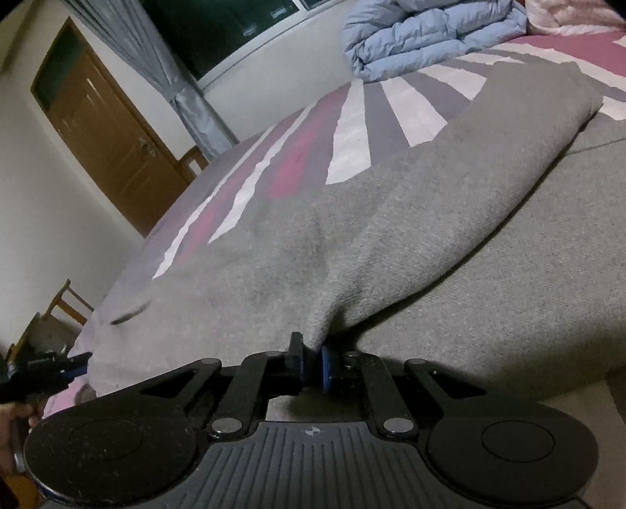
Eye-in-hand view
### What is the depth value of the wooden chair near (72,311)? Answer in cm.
140.5cm

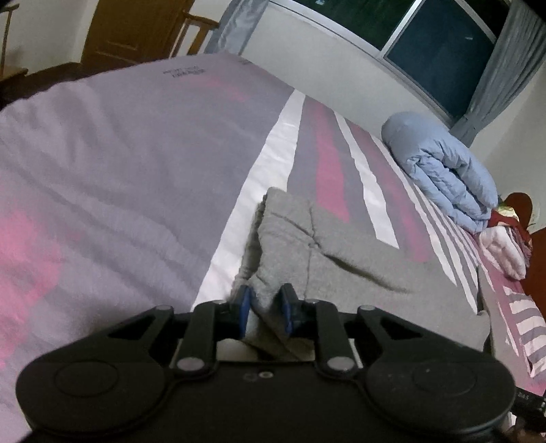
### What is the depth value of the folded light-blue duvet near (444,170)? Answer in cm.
78.5cm

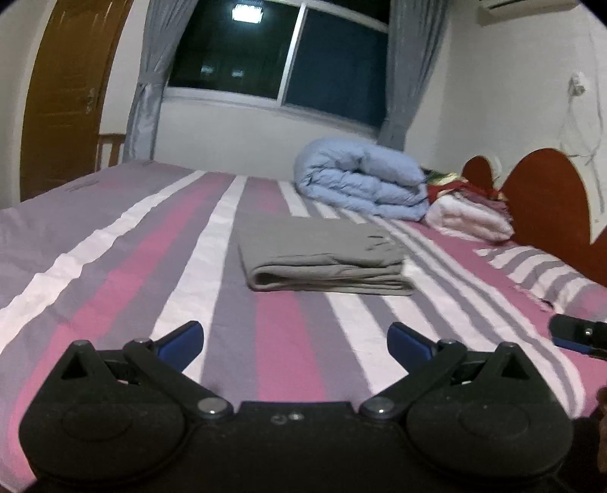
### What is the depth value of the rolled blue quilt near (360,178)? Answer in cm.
102.7cm

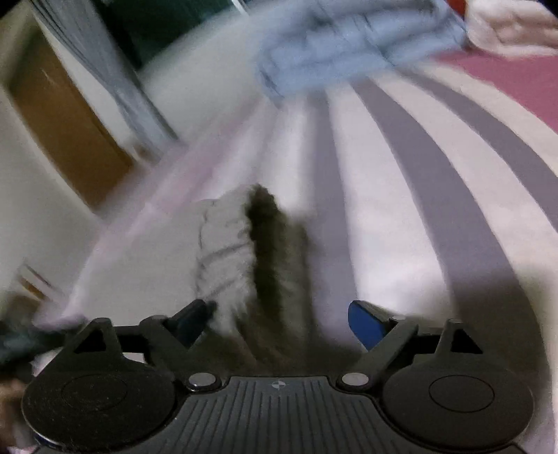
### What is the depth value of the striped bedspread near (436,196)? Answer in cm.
16.6cm

